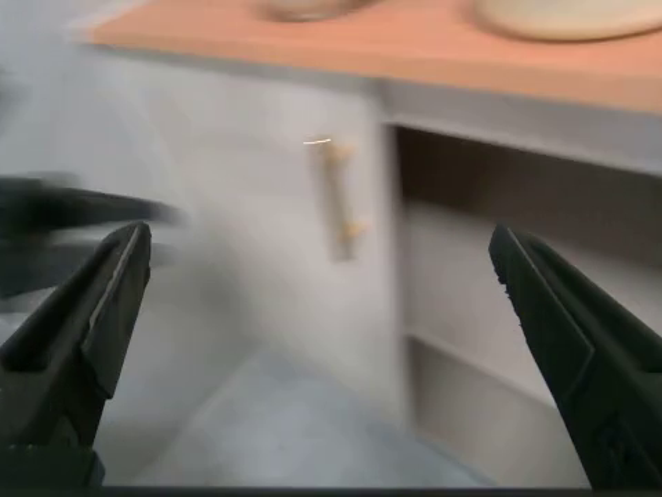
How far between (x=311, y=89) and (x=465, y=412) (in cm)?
56.0

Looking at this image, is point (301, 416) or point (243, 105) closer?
point (243, 105)

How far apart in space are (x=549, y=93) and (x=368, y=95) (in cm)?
14.2

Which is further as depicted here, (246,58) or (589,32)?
(246,58)

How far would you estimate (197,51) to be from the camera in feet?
1.473

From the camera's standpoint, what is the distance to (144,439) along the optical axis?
925mm

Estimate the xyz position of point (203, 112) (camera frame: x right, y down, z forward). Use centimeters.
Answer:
(-15.4, -16.3, 52.6)

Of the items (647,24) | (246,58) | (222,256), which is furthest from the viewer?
(222,256)

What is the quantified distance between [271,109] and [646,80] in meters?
0.306

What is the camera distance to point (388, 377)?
0.698 metres

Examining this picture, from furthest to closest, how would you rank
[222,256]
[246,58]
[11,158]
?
[222,256] > [11,158] > [246,58]

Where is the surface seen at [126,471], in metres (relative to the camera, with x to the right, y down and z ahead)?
(-0.436, 0.474, 0.916)

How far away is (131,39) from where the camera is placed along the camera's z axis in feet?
1.671

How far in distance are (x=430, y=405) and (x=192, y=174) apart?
523 millimetres

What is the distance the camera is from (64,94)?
590mm

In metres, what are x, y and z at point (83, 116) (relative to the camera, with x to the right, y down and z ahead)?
(-0.360, -0.192, 0.620)

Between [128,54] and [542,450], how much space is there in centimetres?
77.8

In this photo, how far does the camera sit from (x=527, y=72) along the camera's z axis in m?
0.268

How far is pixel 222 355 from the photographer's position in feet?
3.246

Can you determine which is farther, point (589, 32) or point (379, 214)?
point (379, 214)

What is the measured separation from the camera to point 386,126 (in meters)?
0.386

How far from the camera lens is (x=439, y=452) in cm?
80.4

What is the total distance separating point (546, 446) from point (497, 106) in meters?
0.555
